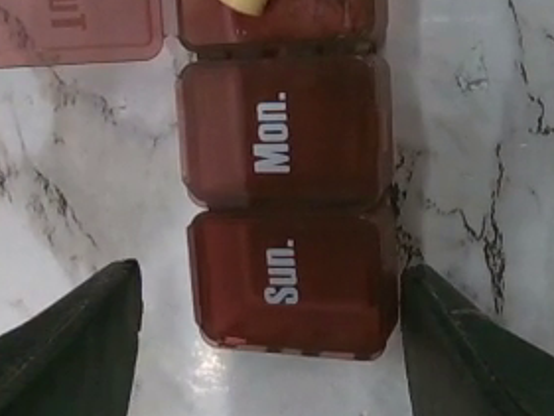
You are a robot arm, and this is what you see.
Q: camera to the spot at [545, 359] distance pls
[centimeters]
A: 9.7 cm
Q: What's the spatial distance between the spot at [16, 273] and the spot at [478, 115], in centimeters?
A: 12.2 cm
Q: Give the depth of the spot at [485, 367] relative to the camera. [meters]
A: 0.093 m
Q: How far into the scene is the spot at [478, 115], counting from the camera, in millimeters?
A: 149 mm
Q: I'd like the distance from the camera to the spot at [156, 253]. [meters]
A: 0.183 m
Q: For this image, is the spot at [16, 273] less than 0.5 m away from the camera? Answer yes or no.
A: Yes
